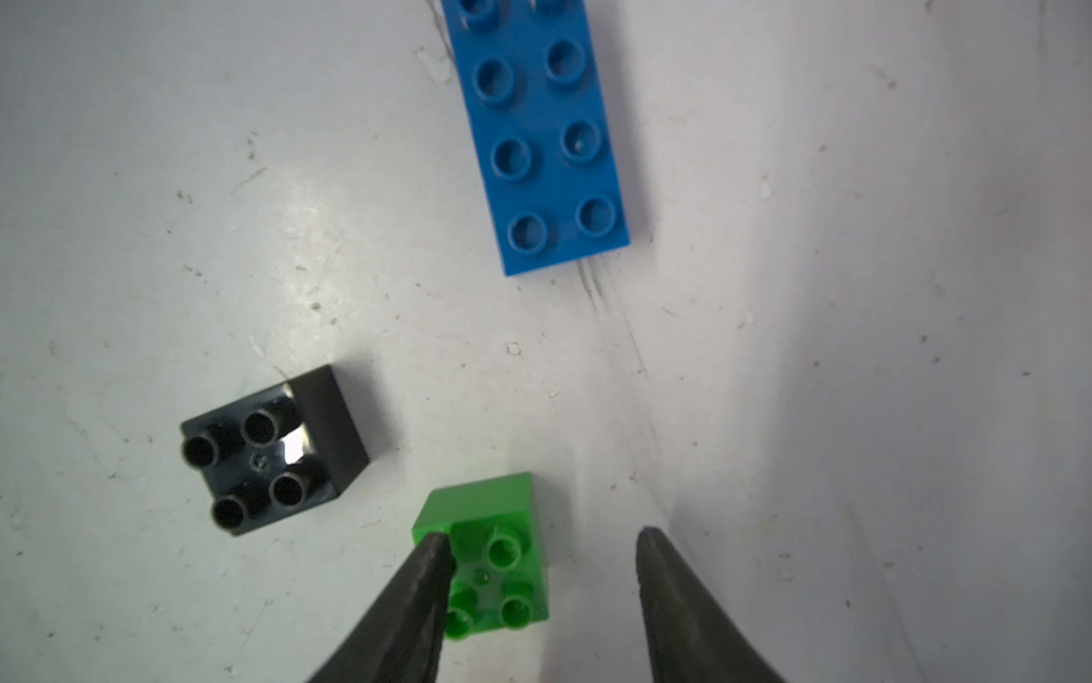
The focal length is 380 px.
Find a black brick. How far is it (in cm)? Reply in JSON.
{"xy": [271, 451], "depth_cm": 9.9}
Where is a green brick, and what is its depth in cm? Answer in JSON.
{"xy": [485, 507], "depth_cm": 10.3}
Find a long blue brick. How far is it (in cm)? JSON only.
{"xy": [544, 135], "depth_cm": 9.0}
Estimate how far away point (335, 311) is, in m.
0.11
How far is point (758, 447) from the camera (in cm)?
11.9
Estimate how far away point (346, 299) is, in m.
0.11
